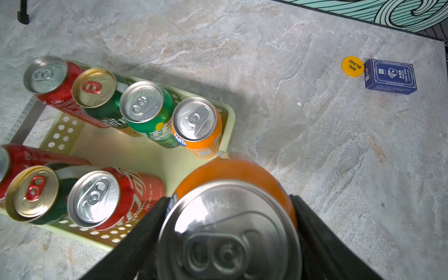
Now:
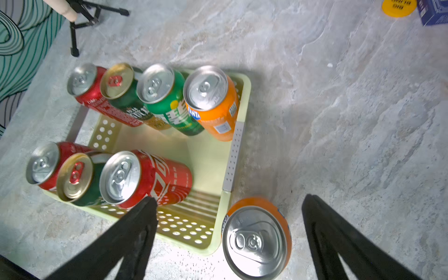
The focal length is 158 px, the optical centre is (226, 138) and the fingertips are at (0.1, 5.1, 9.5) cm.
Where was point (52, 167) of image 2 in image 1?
[1, 175]
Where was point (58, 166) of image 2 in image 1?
[9, 176]
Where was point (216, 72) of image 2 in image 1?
[207, 105]
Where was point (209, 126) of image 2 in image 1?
[192, 150]
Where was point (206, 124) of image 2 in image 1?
[189, 149]
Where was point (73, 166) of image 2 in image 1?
[31, 180]
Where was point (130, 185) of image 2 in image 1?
[106, 208]
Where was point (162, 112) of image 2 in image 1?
[146, 131]
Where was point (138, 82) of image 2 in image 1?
[122, 95]
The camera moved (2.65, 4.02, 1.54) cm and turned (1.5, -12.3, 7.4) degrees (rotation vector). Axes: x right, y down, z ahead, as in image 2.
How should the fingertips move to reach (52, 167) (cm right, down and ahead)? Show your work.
In image 1: (1, 175)
Lens distortion: small
Without the rotation = (1, 175) rotated by (-1.5, 12.3, -7.4) degrees = (84, 192)
Shift in x = 84 - 52 = 32 px
Pixels from centre = 84 - 226 = -142 px
Depth = (focal length · move right - pixels from centre · move ahead) / shift = (158 · 2.65 - (-142) · 1.54) / 32 = (418.7 - (-218.68)) / 32 = 637.38 / 32 = 19.9 cm
Right of the camera ≈ -22.1 cm
Down from the camera ≈ 3.4 cm
From the fingertips = (right, down, depth) - fingertips = (-22.1, 3.4, 19.9) - (0.1, 5.1, 9.5) = (-22.2, -1.7, 10.4) cm
Is that point where the fingertips would close? no
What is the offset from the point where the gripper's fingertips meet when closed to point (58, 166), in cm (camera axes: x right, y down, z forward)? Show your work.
In image 1: (9, 176)
Lens distortion: small
Without the rotation = (9, 176) rotated by (-1.5, 12.3, -7.4) degrees = (89, 192)
Shift in x = 89 - 58 = 31 px
Pixels from centre = 89 - 226 = -137 px
Depth = (focal length · move right - pixels from centre · move ahead) / shift = (158 · 2.65 - (-137) · 1.54) / 31 = (418.7 - (-210.98)) / 31 = 629.68 / 31 = 20.3 cm
Right of the camera ≈ -21.8 cm
Down from the camera ≈ 3.4 cm
From the fingertips = (right, down, depth) - fingertips = (-21.8, 3.4, 20.3) - (0.1, 5.1, 9.5) = (-21.9, -1.7, 10.8) cm
Is that point where the fingertips would close? no
